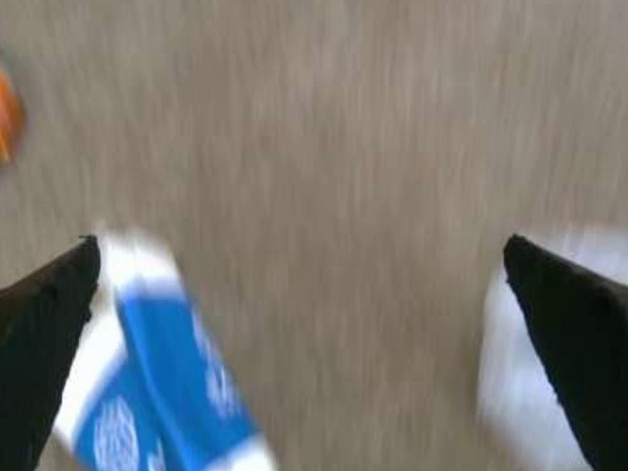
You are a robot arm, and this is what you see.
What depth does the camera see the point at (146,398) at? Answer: 217 millimetres
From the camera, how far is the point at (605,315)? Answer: 95 millimetres
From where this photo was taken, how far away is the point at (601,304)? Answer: 96 millimetres
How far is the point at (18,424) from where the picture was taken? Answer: 80 millimetres
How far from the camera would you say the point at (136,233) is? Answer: 251 millimetres
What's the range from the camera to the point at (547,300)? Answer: 111 millimetres
